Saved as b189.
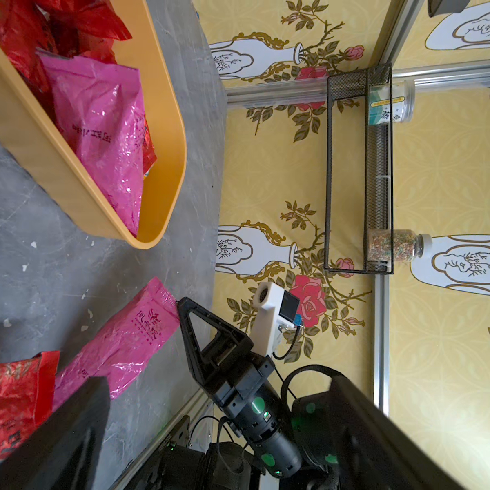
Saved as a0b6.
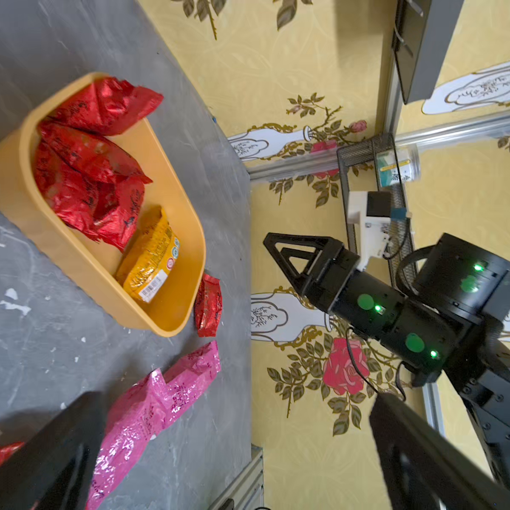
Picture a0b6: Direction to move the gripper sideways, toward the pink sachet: left.
